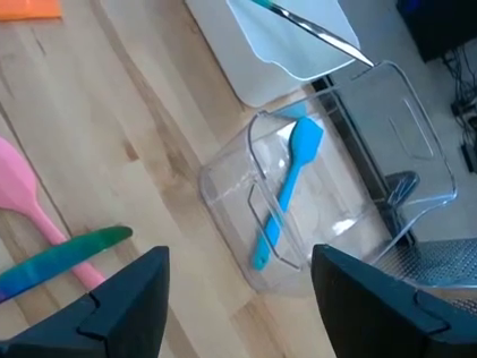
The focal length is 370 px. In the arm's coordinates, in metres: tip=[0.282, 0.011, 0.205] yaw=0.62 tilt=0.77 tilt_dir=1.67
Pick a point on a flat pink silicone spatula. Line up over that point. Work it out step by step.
Flat pink silicone spatula: pixel (7, 187)
Spot straight below the gripper: (108, 292)
Gap right in the picture ≈ -0.083 m
Gap up in the picture ≈ 0.074 m
Picture right, in the arm's axes = (cos(yaw), sin(yaw)) = (cos(0.62), sin(0.62)) = (0.814, 0.581)
Picture up, in the arm's axes = (-sin(yaw), cos(yaw)) = (-0.581, 0.814)
Move = gap right × picture right + gap up × picture up = -0.083 × (0.814, 0.581) + 0.074 × (-0.581, 0.814) = (-0.111, 0.012) m
Target = tip + move = (0.282, 0.011) + (-0.111, 0.012) = (0.171, 0.023) m
Length of the move = √((-0.111)² + 0.012²) = 0.112 m
Already lined up (within 0.02 m)? 0.112 ≥ 0.02, so no
